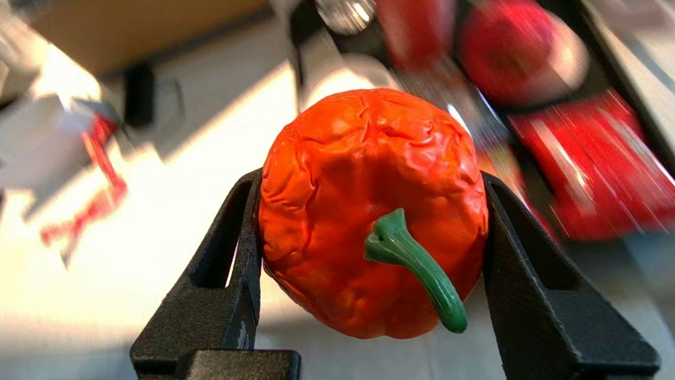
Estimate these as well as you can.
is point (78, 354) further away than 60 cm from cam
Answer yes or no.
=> No
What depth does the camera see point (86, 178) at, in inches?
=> 19.0 in from the camera.
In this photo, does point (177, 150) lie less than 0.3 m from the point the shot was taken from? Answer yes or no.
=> No
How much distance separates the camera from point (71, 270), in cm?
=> It's roughly 42.7 cm from the lens.
